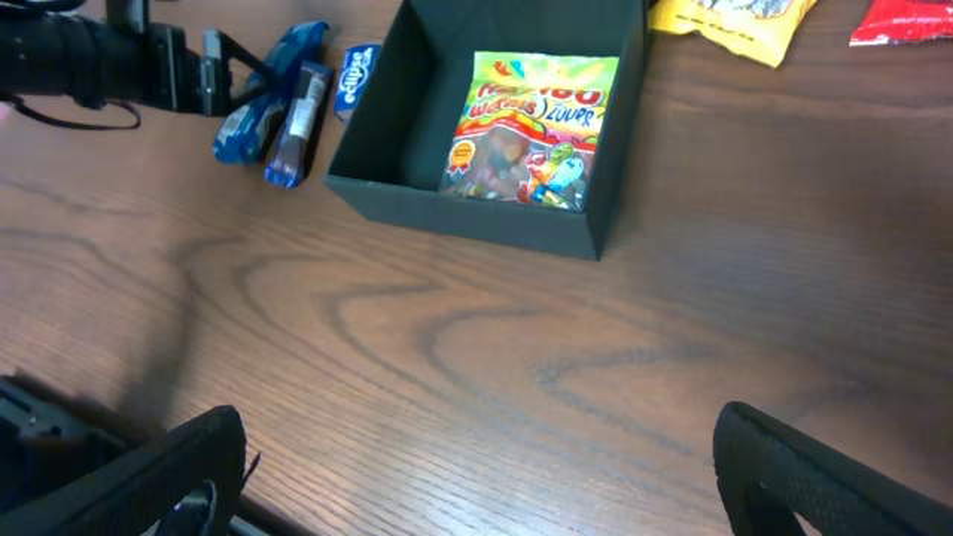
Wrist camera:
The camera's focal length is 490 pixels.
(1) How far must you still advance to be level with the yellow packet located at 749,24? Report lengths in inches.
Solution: 12.7 inches
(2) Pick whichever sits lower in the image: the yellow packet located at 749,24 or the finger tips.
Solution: the finger tips
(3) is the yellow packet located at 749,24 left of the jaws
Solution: no
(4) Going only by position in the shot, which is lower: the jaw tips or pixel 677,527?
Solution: pixel 677,527
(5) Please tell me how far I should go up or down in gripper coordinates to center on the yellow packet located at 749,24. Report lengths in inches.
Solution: up 3.4 inches
